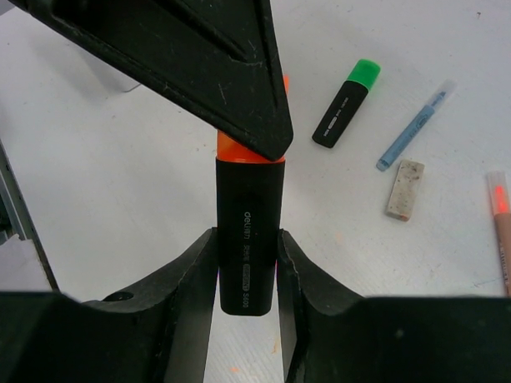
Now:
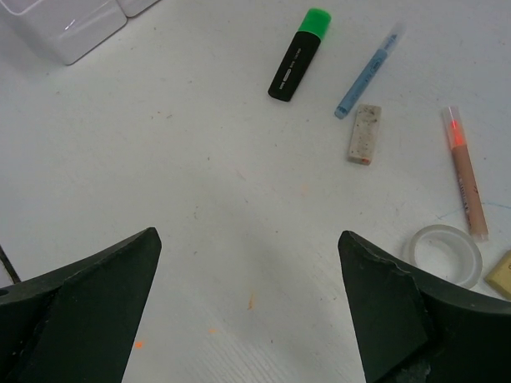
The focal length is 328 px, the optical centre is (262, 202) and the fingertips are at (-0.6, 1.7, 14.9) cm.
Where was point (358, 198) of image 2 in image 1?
[392, 254]
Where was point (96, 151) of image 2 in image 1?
[142, 176]
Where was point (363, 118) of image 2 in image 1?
[404, 174]
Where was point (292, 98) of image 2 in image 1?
[335, 145]
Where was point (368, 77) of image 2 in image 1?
[413, 132]
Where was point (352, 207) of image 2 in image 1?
[385, 263]
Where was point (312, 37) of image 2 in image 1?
[360, 87]
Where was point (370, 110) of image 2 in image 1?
[413, 166]
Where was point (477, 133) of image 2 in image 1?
out of view
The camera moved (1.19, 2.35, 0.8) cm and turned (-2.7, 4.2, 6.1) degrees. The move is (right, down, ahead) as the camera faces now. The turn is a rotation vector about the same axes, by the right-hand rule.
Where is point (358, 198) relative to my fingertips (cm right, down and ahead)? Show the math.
Match in image 1: (392, 254)
Lens distortion: small
With the camera's turn undone = (392, 254) rotated by (2.7, -4.2, -6.1) degrees = (368, 225)
Disparity in y = 225 − 198 = 27 px
Pixels from centre = 225 − 202 = 23 px
Depth = (focal length × move down − pixels from centre × move ahead) / disparity = (328 × 2.35 − 23 × 0.8) / 27 = (770.8 − 18.4) / 27 = 752.4 / 27 = 27.9 cm
Right of the camera = (x − centre x) × depth / focal length = (358 − 262) × 27.9 / 328 = 8.2 cm
Down from the camera = (y − centre y) × depth / focal length = (198 − 202) × 27.9 / 328 = -0.3 cm
From the fingertips = (right, down, depth) − fingertips = (8.2, -0.3, 27.9) − (-0.6, 1.7, 14.9) = (8.8, -2.0, 13.0) cm
Between the fingers? no
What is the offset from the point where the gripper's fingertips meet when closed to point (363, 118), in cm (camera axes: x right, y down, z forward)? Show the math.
Match in image 1: (404, 174)
Lens distortion: small
With the camera's turn undone = (404, 174) rotated by (2.7, -4.2, -6.1) degrees = (373, 146)
Disparity in y = 146 − 118 = 28 px
Pixels from centre = 146 − 202 = -56 px
Depth = (focal length × move down − pixels from centre × move ahead) / disparity = (328 × 2.35 − (-56) × 0.8) / 28 = (770.8 − (-44.8)) / 28 = 815.6 / 28 = 29.1 cm
Right of the camera = (x − centre x) × depth / focal length = (363 − 262) × 29.1 / 328 = 9.0 cm
Down from the camera = (y − centre y) × depth / focal length = (118 − 202) × 29.1 / 328 = -7.5 cm
From the fingertips = (right, down, depth) − fingertips = (9.0, -7.5, 29.1) − (-0.6, 1.7, 14.9) = (9.6, -9.2, 14.2) cm
Between the fingers? no
